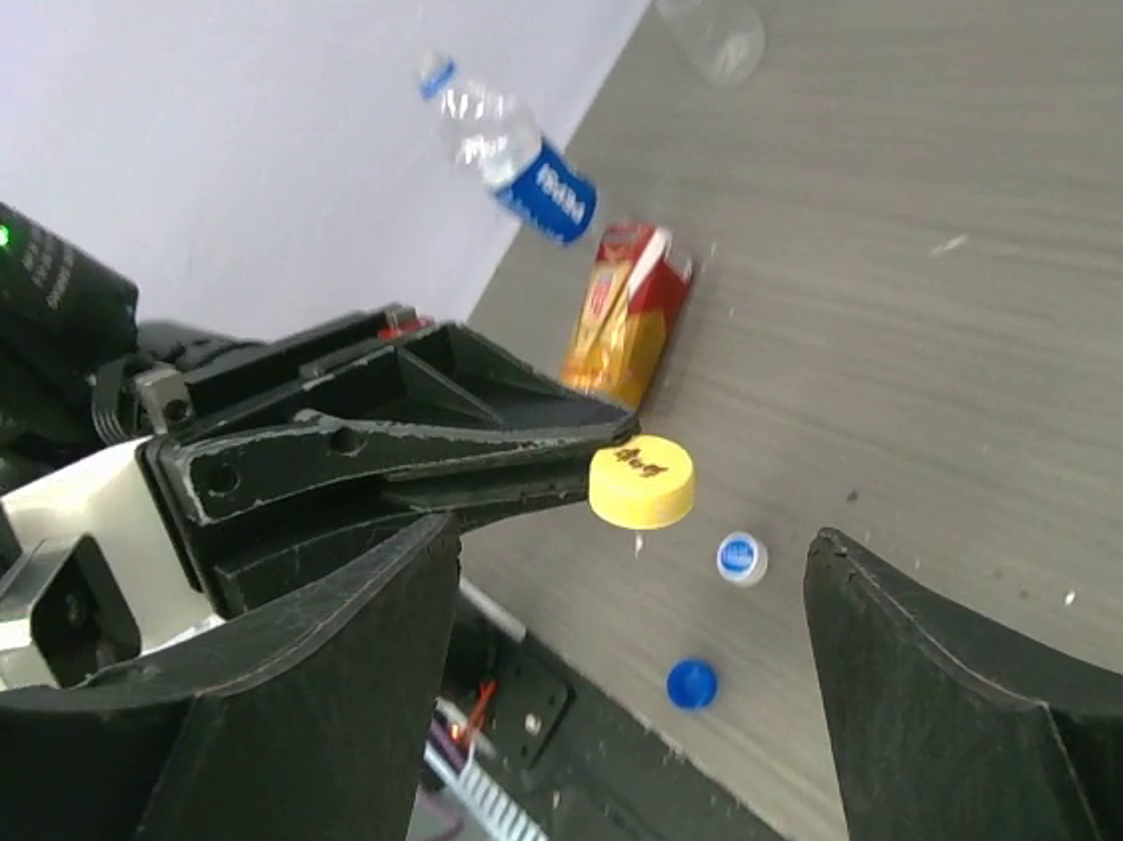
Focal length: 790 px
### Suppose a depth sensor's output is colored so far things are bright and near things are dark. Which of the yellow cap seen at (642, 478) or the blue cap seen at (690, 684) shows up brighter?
the blue cap

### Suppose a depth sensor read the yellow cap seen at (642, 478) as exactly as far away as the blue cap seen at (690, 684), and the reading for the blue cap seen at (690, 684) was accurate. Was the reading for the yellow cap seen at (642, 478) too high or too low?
too high

